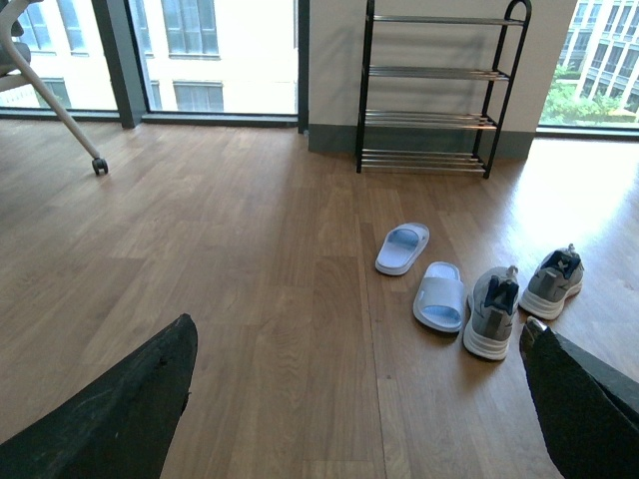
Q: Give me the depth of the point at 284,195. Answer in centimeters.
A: 131.9 cm
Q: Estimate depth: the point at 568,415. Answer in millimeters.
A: 81 mm
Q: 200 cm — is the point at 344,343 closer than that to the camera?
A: Yes
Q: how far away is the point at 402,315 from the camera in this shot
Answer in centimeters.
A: 83.4 cm
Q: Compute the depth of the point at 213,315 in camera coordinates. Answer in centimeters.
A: 82.2 cm
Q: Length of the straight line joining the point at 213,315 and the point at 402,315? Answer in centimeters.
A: 39.5 cm
